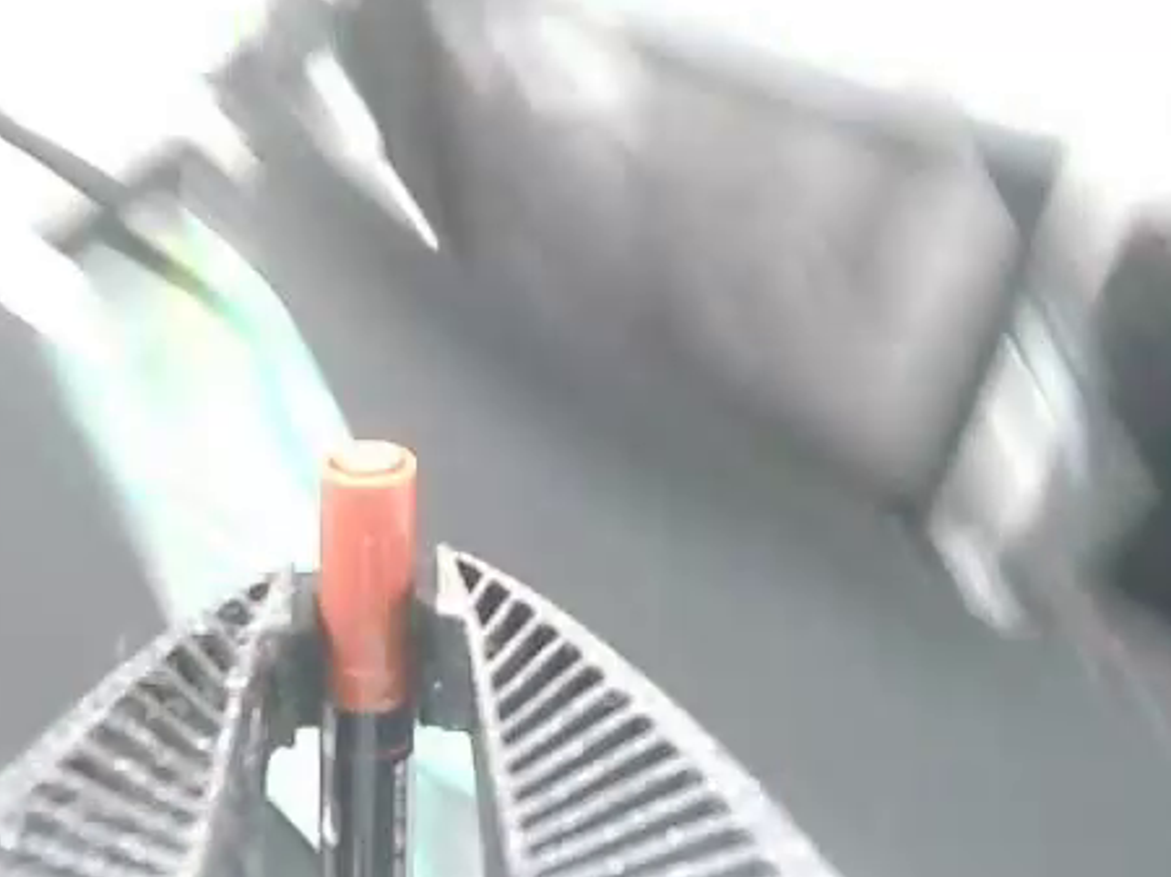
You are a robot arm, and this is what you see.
**Question:** What is the true length of the orange cap near x=368, y=545, not its size in pixels? [inches]
**Answer:** Around 1.2 in

**Question:** How much jaw opening does the orange cap near x=368, y=545 require? [inches]
**Answer:** Around 0.4 in

**Question:** From this vantage point, how far off is the orange cap near x=368, y=545? [inches]
**Answer:** Around 4.9 in

